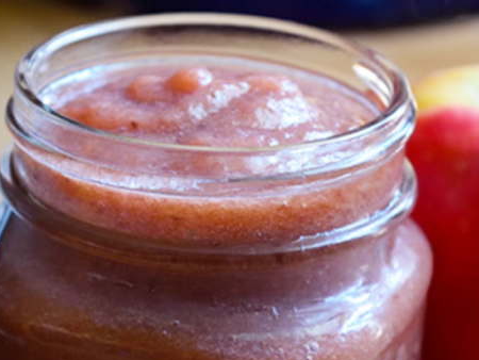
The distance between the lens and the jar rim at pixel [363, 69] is 337 mm.
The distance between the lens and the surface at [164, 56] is 350 mm.
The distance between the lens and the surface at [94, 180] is 302 mm.
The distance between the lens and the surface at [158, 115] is 311 mm.
